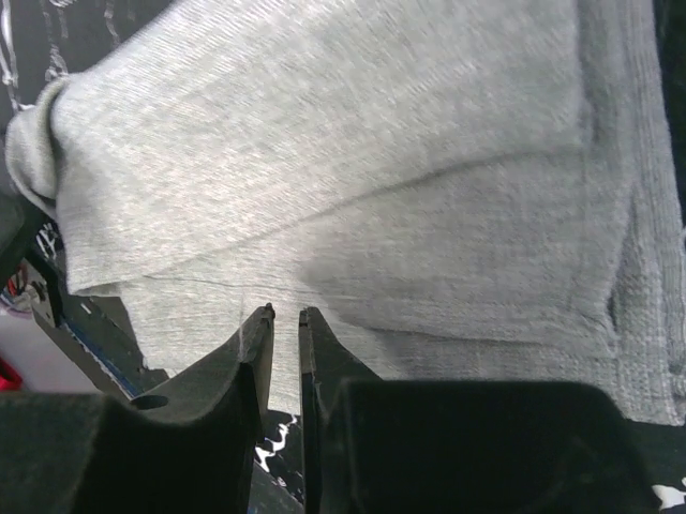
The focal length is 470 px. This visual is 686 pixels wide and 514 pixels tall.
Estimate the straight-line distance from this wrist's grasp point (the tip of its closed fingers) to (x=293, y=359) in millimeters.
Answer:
52

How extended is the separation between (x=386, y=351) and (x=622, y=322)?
0.231ft

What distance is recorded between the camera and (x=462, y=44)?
104mm

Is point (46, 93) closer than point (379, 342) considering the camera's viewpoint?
No

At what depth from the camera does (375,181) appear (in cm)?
13.3

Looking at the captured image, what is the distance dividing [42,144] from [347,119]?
0.547ft

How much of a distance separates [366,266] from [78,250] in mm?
166

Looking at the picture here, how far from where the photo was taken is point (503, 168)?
0.112m

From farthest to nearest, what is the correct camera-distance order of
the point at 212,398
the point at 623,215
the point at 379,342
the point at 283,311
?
1. the point at 283,311
2. the point at 379,342
3. the point at 623,215
4. the point at 212,398

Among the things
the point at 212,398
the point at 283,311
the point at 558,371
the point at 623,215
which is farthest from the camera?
the point at 283,311

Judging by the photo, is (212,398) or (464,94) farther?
(464,94)

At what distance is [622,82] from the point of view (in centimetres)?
9.3

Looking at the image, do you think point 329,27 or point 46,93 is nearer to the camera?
point 329,27

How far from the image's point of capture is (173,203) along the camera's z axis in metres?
0.183

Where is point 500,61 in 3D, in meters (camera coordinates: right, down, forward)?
(0.033, -0.041, 0.101)

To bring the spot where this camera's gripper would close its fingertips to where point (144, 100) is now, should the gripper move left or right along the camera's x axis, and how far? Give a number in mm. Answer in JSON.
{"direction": "left", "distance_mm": 49}

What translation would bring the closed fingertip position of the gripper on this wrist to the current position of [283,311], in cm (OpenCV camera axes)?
(-0.4, 0.2, 3.4)

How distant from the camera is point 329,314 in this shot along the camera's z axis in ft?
0.540

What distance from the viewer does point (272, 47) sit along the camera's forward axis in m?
0.124

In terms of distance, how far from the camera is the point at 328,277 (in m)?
0.158

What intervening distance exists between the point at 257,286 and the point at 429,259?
7.9 centimetres

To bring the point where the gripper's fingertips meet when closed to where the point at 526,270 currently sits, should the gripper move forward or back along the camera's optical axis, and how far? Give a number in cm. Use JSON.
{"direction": "back", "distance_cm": 2.8}

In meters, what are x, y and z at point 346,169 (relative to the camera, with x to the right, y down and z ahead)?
(0.001, -0.025, 0.136)

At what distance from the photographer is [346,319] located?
16.2cm

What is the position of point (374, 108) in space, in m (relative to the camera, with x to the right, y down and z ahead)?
(0.008, -0.039, 0.122)

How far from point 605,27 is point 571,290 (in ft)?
0.190
